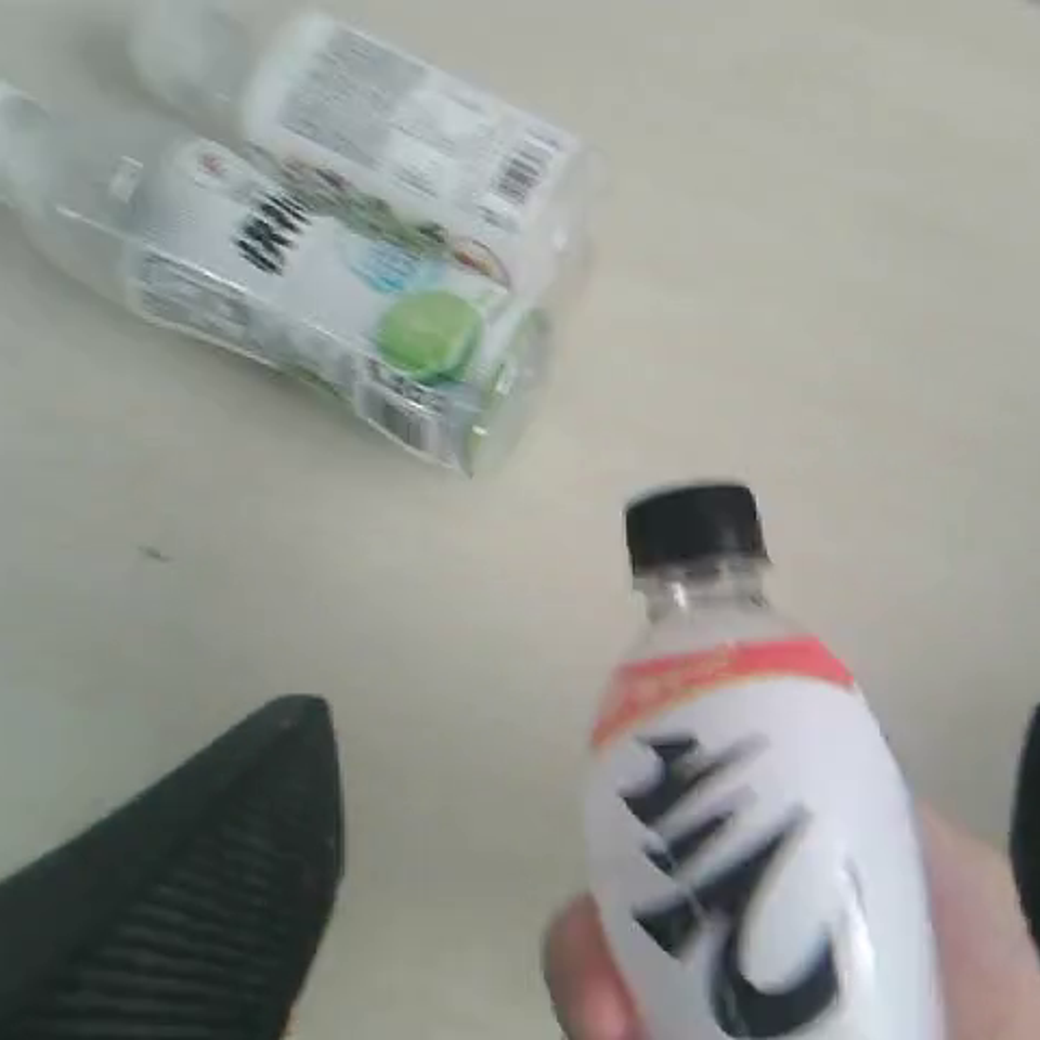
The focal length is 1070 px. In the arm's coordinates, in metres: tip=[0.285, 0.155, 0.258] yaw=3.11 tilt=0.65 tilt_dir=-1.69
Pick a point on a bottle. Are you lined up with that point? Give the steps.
Bottle: at (144, 206)
Where the gripper would land if lowered vertically: (607, 790)
Error right in the image ≈ -0.183 m
Error up in the image ≈ 0.210 m
Image right, in the arm's axes = (cos(yaw), sin(yaw)) = (cos(3.11), sin(3.11)) = (-1.000, 0.032)
Image up, in the arm's axes = (-sin(yaw), cos(yaw)) = (-0.032, -1.000)
Move = error right × image right + error up × image up = -0.183 × (-1.000, 0.032) + 0.210 × (-0.032, -1.000) = (0.176, -0.216) m
New position = tip + move = (0.285, 0.155) + (0.176, -0.216) = (0.461, -0.061) m
Distance to move = √(0.176² + (-0.216)²) = 0.279 m
Lined up (within 0.02 m)? 0.279 ≥ 0.02, so no
